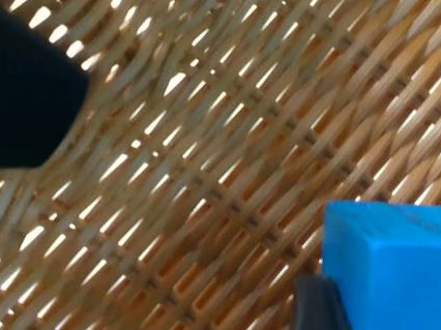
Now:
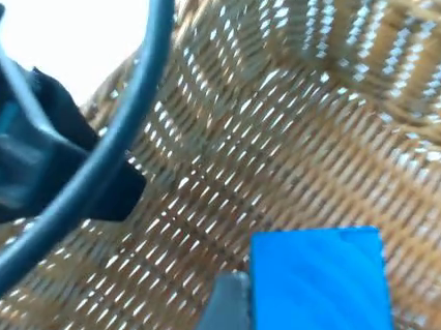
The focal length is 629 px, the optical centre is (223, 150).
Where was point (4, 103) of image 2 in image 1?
moved
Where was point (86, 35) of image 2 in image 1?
out of view
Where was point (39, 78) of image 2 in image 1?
moved
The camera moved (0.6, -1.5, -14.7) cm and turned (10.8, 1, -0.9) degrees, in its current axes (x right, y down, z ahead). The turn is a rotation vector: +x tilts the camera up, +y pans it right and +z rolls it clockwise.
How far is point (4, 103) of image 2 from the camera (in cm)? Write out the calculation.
Same point in image 1: it moved, so can't triangulate
Depth ~ 18.4 cm
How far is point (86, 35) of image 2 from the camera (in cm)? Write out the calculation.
Same point in image 1: out of view, so can't triangulate
Depth ~ 46.2 cm
